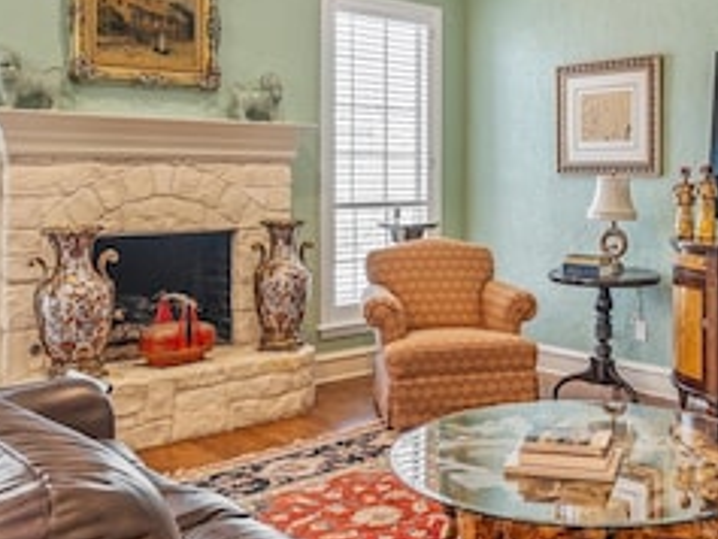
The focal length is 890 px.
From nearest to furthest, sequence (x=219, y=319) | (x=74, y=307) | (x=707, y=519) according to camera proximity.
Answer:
(x=707, y=519), (x=74, y=307), (x=219, y=319)

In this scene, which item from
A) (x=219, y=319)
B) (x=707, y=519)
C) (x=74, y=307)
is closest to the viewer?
(x=707, y=519)

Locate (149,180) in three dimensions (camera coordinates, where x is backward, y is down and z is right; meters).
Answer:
(-4.77, -0.47, -1.02)

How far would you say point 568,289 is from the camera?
550 centimetres

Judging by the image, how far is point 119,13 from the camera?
474 cm

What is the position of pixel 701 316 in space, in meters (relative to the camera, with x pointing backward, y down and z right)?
(-4.11, 0.23, 1.65)

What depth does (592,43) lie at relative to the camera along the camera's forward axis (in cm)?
522

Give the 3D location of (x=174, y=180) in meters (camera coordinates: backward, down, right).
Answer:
(-4.85, -0.48, -0.92)

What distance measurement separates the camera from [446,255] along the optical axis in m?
4.71

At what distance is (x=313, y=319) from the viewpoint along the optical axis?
220 inches

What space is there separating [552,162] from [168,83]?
7.66ft

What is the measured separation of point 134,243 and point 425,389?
1.77m

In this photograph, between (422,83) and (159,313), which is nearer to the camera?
(159,313)

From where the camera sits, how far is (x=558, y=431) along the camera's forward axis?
277 centimetres

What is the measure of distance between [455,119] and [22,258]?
9.65ft

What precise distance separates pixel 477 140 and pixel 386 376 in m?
2.45

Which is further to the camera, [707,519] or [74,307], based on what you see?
[74,307]

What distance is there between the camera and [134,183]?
4.74 meters

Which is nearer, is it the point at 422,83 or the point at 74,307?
the point at 74,307

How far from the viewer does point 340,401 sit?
16.9 feet

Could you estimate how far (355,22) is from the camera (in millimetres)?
5614

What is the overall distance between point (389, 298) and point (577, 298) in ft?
5.12

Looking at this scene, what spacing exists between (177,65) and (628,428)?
325 centimetres
